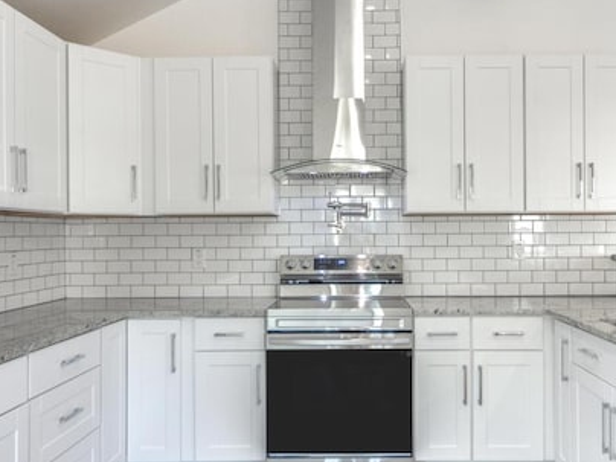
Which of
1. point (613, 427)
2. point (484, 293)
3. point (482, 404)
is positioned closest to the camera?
point (613, 427)

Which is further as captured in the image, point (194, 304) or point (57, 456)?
point (194, 304)

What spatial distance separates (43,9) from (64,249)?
1419 millimetres

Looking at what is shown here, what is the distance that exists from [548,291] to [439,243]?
76 centimetres

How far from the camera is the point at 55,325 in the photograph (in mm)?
2446

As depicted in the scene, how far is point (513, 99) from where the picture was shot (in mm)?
2940

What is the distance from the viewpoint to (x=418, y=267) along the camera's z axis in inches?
131

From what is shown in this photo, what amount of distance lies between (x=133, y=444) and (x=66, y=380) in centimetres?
76

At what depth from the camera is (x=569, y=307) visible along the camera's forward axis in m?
2.74

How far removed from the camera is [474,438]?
8.94 ft

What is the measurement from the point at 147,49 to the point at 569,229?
9.66 ft

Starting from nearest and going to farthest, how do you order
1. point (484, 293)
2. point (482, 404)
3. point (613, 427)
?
point (613, 427) → point (482, 404) → point (484, 293)

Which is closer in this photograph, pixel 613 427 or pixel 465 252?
pixel 613 427

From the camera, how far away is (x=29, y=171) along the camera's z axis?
253cm

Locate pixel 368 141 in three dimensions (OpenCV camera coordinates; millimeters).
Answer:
(390, -572, 3366)

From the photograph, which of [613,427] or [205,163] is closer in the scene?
[613,427]

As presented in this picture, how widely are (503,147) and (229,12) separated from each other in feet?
6.38

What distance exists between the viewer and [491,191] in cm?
296

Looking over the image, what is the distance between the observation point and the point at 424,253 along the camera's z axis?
10.9 feet

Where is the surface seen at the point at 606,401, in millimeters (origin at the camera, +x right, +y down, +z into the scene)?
(1225, 702, 2083)

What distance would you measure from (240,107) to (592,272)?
7.87 ft

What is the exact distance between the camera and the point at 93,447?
256 cm

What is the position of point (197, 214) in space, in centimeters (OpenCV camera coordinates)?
(-63, -10, 317)
